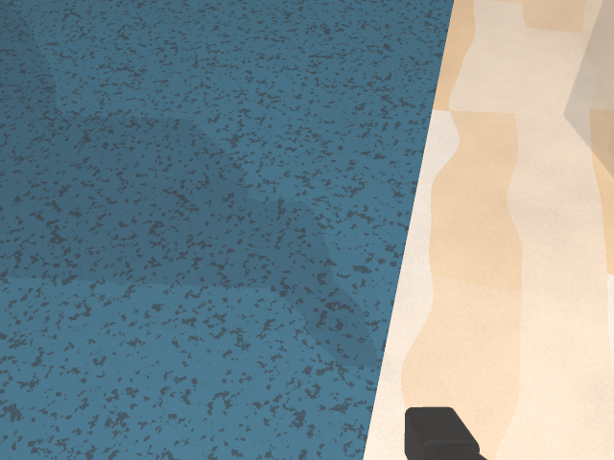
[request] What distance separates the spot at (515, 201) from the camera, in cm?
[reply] I'd estimate 22.7 cm.
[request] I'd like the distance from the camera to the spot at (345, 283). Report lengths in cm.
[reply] Approximately 20.8 cm.
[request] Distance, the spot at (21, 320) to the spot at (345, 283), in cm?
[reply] Just about 9.7 cm.
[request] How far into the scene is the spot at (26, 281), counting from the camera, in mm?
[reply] Roughly 214 mm.
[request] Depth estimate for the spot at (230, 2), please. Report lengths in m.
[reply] It's 0.324 m away.
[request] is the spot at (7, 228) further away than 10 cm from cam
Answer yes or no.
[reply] Yes.
